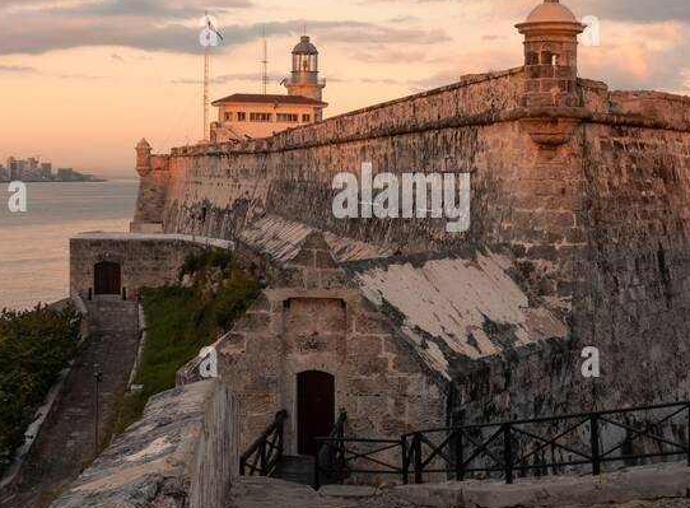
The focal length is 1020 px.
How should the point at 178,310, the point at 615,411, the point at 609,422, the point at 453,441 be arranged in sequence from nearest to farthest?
the point at 615,411 < the point at 453,441 < the point at 609,422 < the point at 178,310

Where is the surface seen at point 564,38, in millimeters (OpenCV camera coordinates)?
(3462, -3385, 15969)

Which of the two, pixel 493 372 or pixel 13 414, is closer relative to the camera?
pixel 493 372

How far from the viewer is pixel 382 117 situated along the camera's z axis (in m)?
22.1

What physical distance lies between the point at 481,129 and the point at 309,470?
8.08 m

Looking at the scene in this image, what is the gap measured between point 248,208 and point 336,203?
1380 cm

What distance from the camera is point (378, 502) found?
8803 millimetres

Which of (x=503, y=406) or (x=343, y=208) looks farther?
(x=343, y=208)

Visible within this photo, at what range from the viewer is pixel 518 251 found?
16091 millimetres

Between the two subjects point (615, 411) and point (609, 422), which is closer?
point (615, 411)

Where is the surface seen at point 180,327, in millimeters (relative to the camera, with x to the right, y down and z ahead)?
(-5651, 2548, 35703)

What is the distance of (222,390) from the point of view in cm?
744

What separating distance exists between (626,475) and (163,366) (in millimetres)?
23986

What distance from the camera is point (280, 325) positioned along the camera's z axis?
39.4ft

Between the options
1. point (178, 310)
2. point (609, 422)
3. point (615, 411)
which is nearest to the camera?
point (615, 411)

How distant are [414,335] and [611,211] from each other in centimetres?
607

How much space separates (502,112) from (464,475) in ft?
24.2

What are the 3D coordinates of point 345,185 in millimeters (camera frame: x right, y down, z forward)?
(34, -1666, 24885)

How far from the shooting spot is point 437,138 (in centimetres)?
1933

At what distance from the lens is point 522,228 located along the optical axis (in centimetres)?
1626

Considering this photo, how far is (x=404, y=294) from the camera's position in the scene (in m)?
12.4

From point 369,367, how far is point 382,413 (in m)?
0.54

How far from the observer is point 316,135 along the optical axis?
28675 mm
